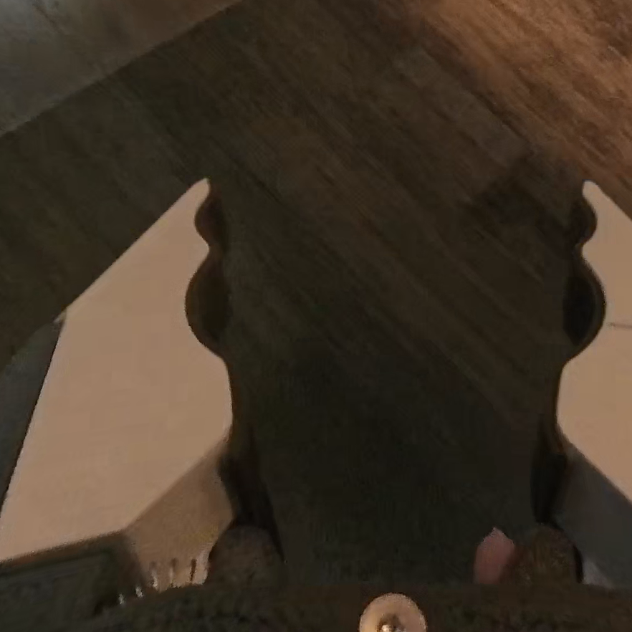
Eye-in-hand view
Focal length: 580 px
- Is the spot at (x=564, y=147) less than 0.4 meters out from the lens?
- nope
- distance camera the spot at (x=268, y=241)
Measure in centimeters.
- 90.0 centimeters
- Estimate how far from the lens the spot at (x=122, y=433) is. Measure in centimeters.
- 8.0 centimeters
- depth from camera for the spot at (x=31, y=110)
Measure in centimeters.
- 93.1 centimeters
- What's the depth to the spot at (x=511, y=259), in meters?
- 0.907 meters
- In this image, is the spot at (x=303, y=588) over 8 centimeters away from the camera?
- nope
